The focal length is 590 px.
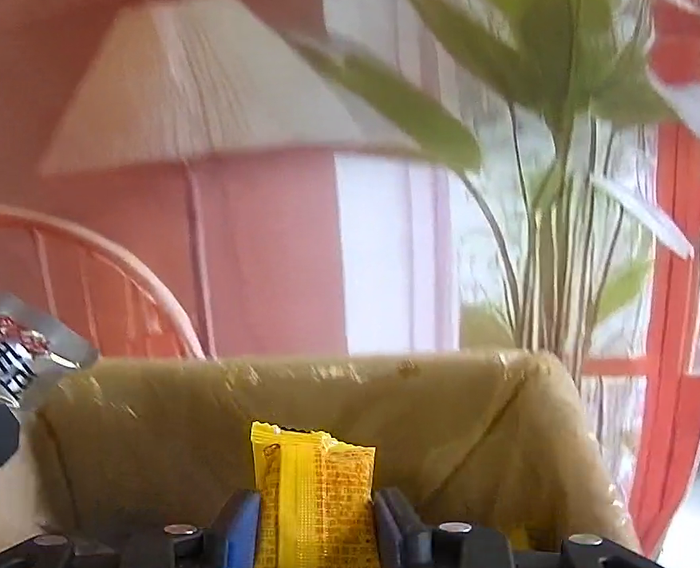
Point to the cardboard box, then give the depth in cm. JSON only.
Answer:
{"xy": [479, 408], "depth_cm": 28.1}

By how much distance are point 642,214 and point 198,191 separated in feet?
1.216

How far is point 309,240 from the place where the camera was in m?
0.456

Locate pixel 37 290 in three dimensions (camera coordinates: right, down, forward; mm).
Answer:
(-250, 0, 435)

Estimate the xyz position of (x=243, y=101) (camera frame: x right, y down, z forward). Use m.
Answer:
(-0.076, -0.134, 0.418)

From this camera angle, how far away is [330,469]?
142 millimetres

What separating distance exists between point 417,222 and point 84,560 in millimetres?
407

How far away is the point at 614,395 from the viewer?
1.691 ft

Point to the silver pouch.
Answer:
(0, 368)

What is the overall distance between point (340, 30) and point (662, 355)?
1.348 ft

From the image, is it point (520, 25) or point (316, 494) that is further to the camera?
point (520, 25)

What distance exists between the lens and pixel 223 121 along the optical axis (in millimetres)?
421

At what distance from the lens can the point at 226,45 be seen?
405 millimetres

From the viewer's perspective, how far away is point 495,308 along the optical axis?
0.491 meters

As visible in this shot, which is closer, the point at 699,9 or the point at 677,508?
the point at 699,9

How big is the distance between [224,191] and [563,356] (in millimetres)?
314

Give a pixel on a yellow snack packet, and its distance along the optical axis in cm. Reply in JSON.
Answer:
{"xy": [319, 528], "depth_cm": 13.3}

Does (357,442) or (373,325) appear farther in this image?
(373,325)

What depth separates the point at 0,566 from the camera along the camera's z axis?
0.071 meters

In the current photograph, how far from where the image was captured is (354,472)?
0.142 m
